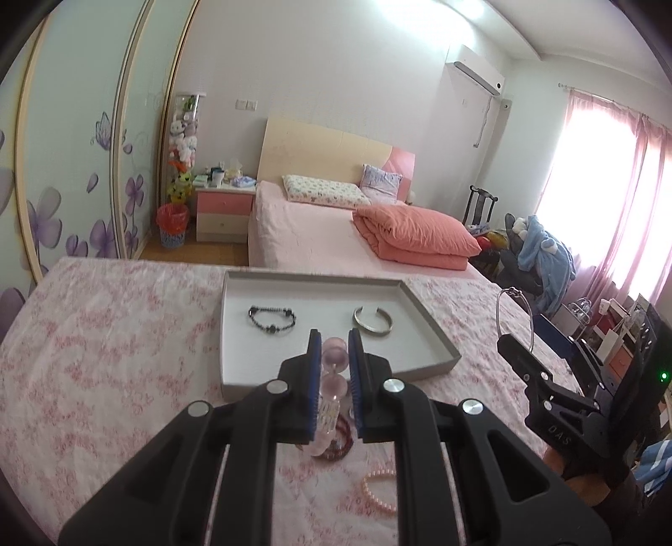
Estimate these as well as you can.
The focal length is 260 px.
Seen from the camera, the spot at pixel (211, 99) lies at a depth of 1.55 metres.
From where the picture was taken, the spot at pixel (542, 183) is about 1.97 metres away.
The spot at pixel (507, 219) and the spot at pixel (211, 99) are 2.74 metres apart.
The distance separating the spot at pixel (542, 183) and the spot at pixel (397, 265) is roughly 2.19 metres.
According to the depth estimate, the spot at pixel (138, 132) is 1.10 metres from the camera.
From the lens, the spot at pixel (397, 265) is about 1.37 metres away.
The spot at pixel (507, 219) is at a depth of 1.92 metres.
